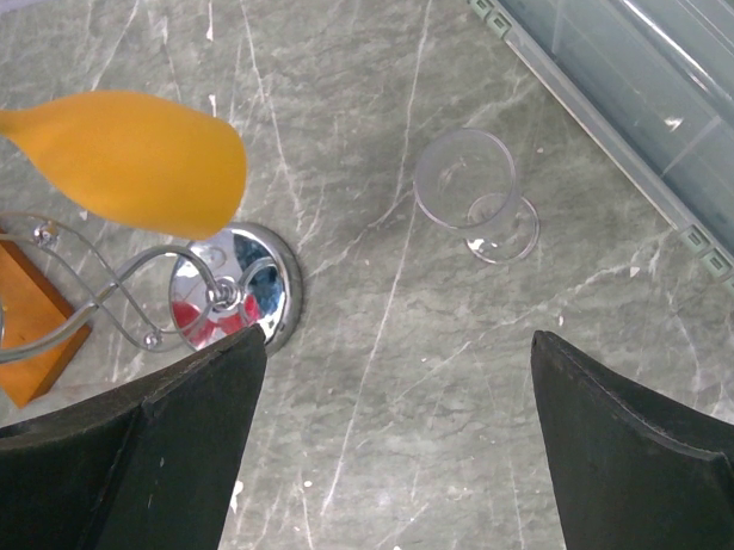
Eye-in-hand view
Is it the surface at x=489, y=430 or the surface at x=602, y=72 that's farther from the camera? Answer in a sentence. That would be the surface at x=489, y=430.
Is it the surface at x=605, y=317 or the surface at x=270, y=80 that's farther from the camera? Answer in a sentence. That would be the surface at x=270, y=80.
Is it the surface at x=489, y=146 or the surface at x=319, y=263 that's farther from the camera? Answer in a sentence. That would be the surface at x=319, y=263.
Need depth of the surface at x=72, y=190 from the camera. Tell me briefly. Somewhere near 283 mm.
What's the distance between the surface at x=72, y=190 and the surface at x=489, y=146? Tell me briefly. Around 219 mm, point to point.
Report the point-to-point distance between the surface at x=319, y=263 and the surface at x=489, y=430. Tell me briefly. Around 228 mm, point to point.
